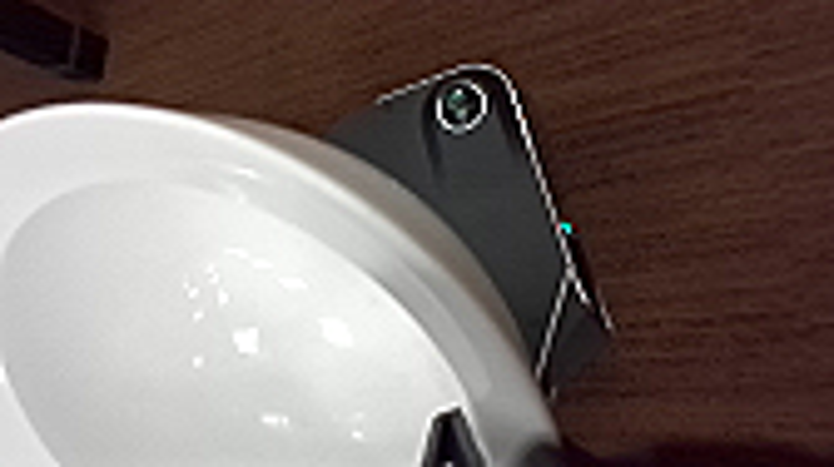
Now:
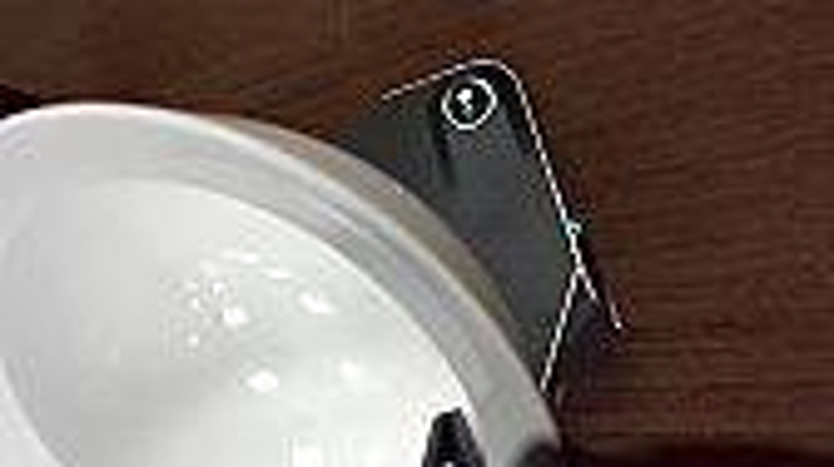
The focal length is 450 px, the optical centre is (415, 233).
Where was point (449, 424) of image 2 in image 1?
on the gripper
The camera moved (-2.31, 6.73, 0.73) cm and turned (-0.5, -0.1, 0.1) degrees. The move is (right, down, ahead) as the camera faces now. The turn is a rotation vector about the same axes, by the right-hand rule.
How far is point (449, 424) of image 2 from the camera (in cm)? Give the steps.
In image 1: it moves with the camera, so can't triangulate
Depth ≈ 11.1 cm
